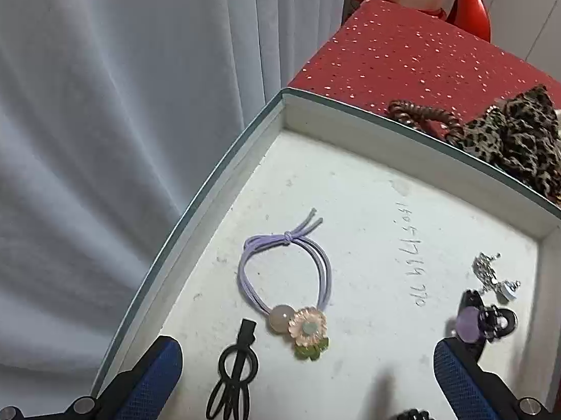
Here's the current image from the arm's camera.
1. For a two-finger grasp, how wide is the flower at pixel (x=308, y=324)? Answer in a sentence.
The flower at pixel (x=308, y=324) is roughly 1.8 centimeters across.
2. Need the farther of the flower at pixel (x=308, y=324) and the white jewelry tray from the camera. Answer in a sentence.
When the flower at pixel (x=308, y=324) and the white jewelry tray are compared by camera distance, the farther is the white jewelry tray.
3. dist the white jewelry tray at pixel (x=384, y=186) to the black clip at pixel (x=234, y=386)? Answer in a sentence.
Measured point to point, the white jewelry tray at pixel (x=384, y=186) and the black clip at pixel (x=234, y=386) are 14.4 centimeters apart.
